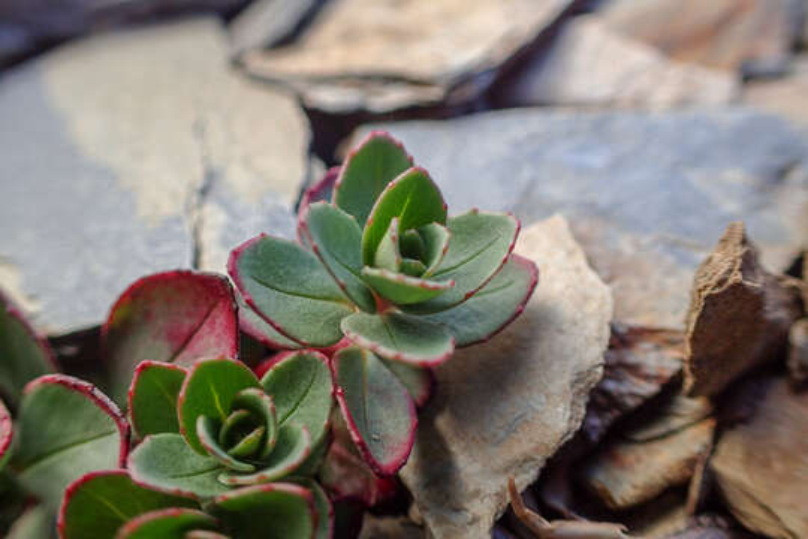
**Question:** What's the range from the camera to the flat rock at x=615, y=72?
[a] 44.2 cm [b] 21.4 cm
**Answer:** b

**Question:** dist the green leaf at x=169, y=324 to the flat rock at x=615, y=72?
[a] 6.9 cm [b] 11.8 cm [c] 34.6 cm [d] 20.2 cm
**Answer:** b

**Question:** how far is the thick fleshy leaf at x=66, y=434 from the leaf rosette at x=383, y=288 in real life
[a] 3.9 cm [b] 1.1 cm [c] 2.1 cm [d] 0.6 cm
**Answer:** a

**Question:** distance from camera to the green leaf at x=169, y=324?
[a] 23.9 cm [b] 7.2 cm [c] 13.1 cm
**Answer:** c

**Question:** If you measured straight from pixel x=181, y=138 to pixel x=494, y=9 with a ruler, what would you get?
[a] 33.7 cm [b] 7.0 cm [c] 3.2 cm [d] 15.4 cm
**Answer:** b

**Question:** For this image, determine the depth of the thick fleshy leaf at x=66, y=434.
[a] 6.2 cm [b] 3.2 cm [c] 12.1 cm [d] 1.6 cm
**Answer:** c

